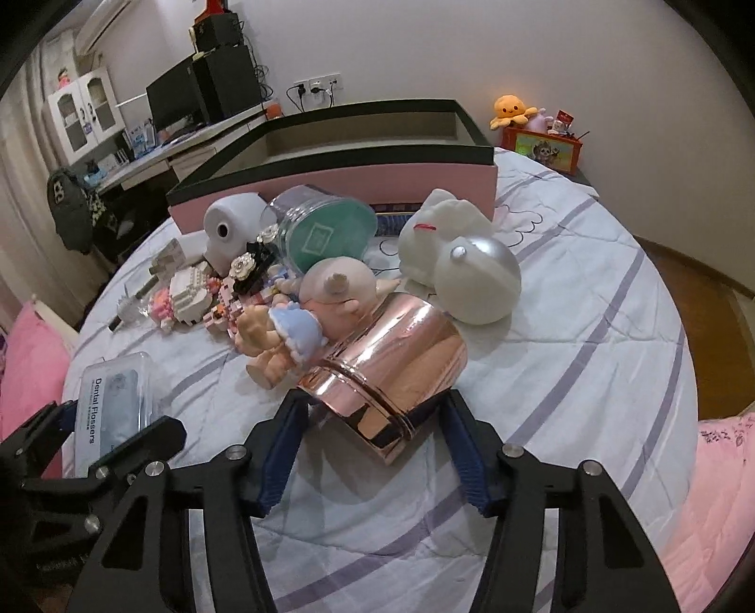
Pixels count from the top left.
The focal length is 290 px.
Does the rose-gold jar span more than 0.08 m in width?
(A) No (B) Yes
A

Using the wrist camera's axes, express the position of the rose-gold jar @ <405, 354> relative to the plush octopus @ <509, 109> as left/right, up/down and forward/back distances.
(A) 0.527 m right, then 0.843 m down, then 0.713 m back (B) 0.527 m left, then 0.843 m up, then 0.713 m back (C) 0.527 m right, then 0.843 m up, then 0.713 m back (D) 0.527 m left, then 0.843 m down, then 0.713 m back
D

